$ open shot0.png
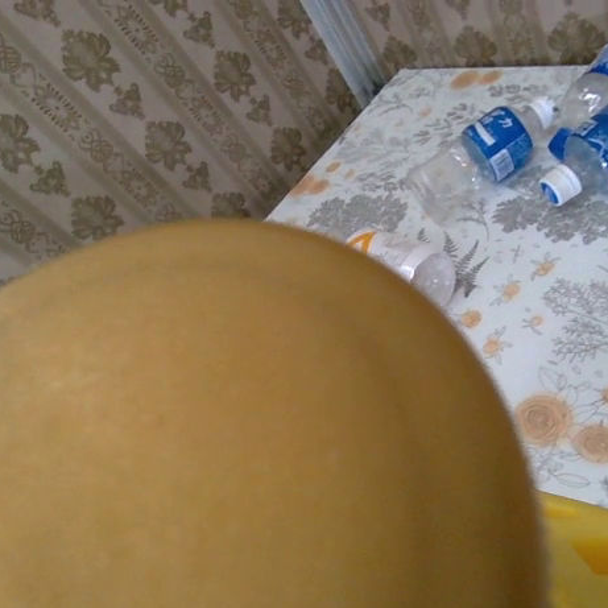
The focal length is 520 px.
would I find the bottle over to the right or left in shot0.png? right
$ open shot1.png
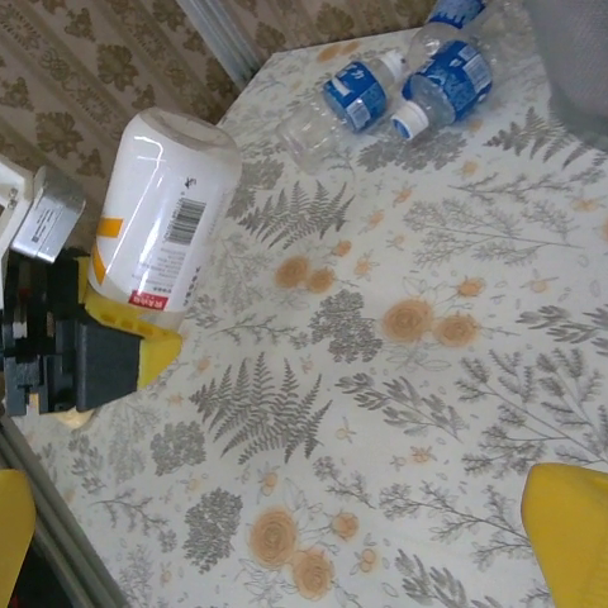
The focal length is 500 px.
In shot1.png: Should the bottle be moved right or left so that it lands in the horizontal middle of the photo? right
